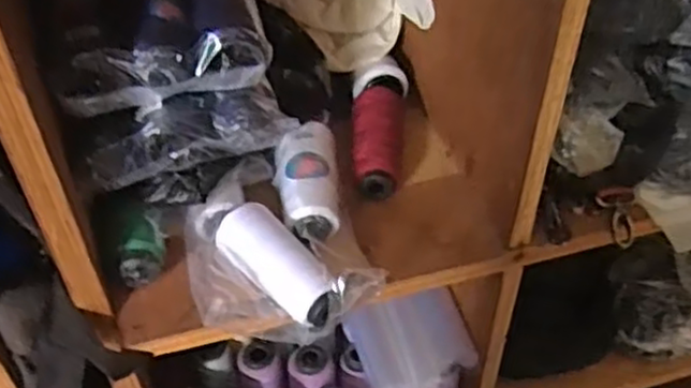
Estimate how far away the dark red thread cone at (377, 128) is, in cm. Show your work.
Edge pixels: (380, 58), (379, 199)
Real size ≈ 12.8 cm
Apparent size = √((380 - 379)² + (199 - 58)²) = 141 px
Focal length ≈ 760 px
Distance from the camera = focal length × real size / apparent size = 760 × 12.8 / 141 = 69.0 cm
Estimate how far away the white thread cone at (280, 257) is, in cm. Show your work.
Edge pixels: (225, 214), (328, 317)
Real size ≈ 10.9 cm
Apparent size = √((328 - 225)² + (317 - 214)²) = 146 px
Distance from the camera = focal length × real size / apparent size = 760 × 10.9 / 146 = 56.7 cm
